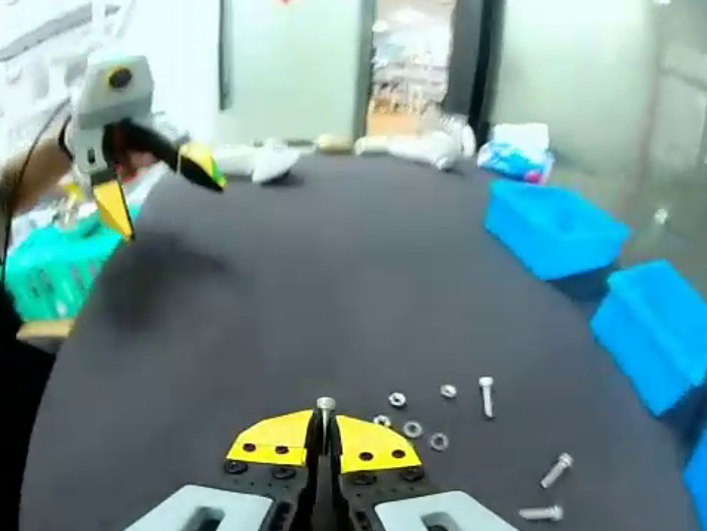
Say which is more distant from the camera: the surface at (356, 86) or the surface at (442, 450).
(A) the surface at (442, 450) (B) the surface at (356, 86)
(B) the surface at (356, 86)
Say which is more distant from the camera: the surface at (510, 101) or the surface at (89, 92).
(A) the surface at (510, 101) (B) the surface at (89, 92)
(A) the surface at (510, 101)
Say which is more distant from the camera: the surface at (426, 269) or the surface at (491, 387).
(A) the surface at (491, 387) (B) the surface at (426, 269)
(B) the surface at (426, 269)
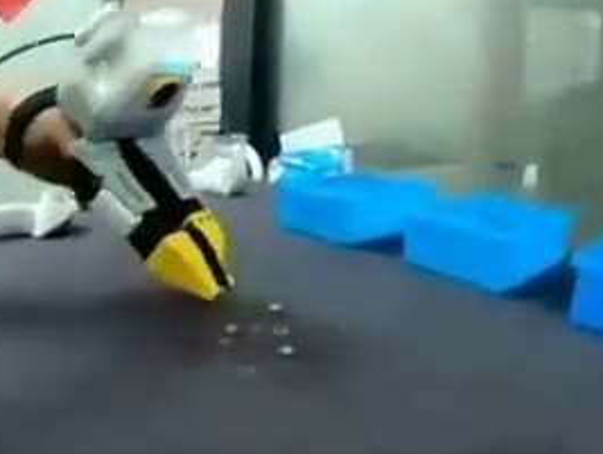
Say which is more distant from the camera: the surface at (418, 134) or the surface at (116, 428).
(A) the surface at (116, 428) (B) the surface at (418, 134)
(B) the surface at (418, 134)
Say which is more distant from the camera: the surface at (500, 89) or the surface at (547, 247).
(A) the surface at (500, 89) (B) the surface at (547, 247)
(A) the surface at (500, 89)
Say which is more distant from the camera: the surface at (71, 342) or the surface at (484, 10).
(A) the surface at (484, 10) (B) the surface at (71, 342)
(A) the surface at (484, 10)
